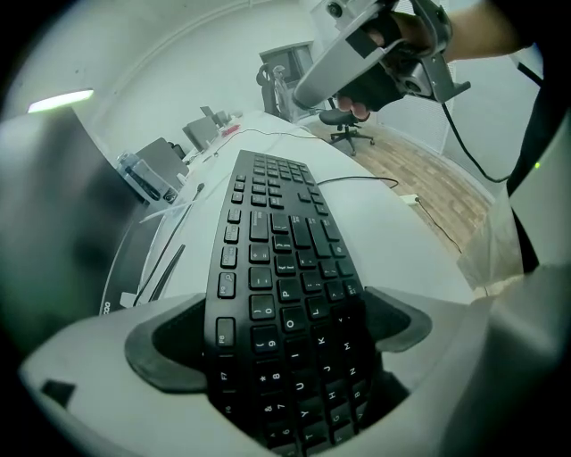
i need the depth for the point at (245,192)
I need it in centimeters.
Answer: Roughly 13.4cm.
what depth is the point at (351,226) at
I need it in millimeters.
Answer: Roughly 158mm.
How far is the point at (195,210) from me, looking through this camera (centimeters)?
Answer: Roughly 33.1cm.
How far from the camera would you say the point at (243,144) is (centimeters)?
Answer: Roughly 54.5cm.
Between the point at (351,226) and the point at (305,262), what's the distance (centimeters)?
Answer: Roughly 8.9cm.
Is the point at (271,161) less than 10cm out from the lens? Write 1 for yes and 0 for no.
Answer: 0
